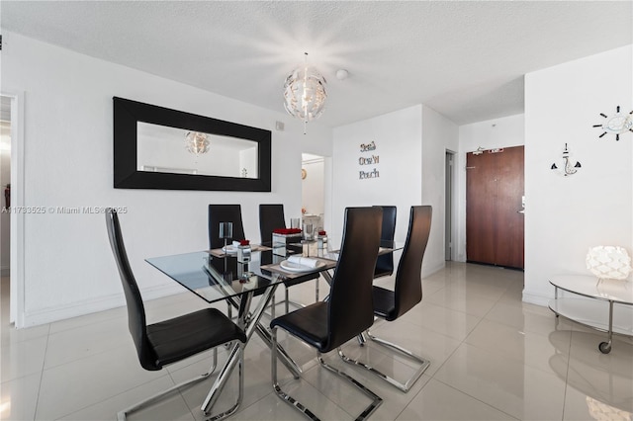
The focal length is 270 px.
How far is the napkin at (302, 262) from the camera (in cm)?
177.5
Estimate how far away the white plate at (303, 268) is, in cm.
171.4
